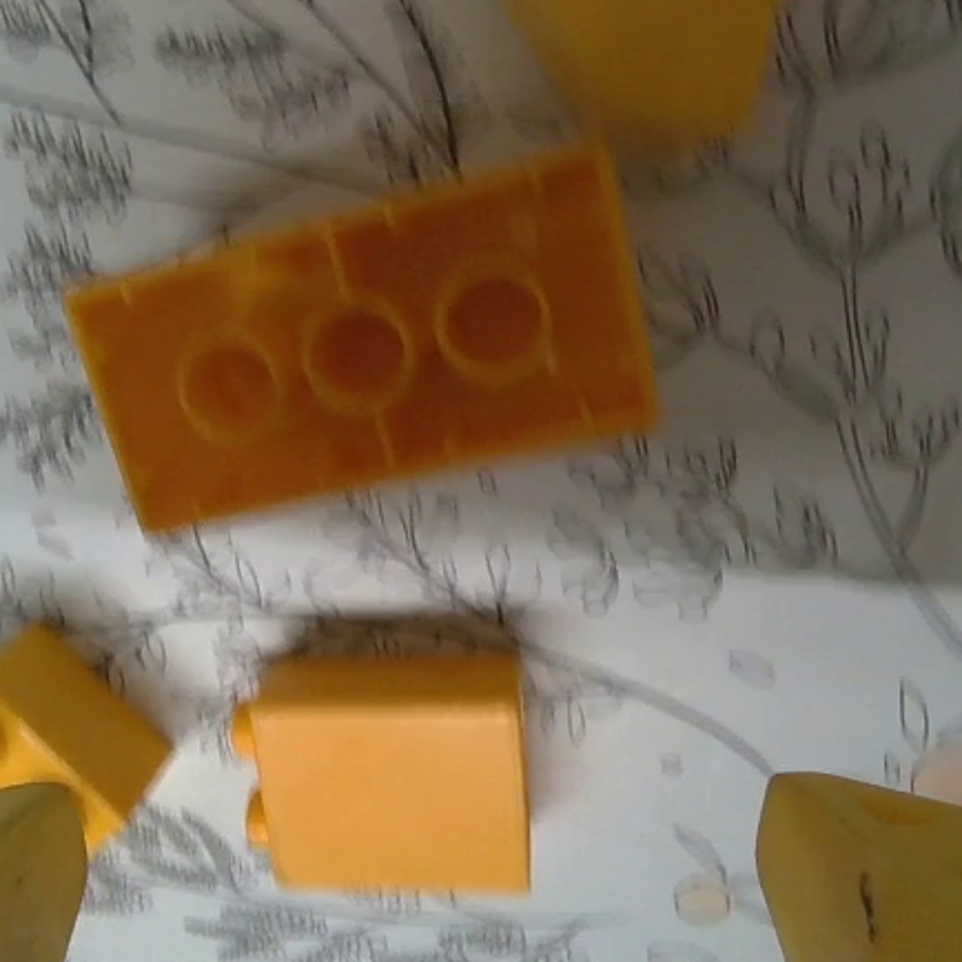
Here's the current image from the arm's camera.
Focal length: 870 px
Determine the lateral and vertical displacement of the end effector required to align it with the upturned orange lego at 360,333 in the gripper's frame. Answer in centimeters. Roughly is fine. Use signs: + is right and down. (-1, -5)
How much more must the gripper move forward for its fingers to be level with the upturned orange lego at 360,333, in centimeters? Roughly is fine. 3
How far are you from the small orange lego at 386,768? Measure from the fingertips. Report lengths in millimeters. 29
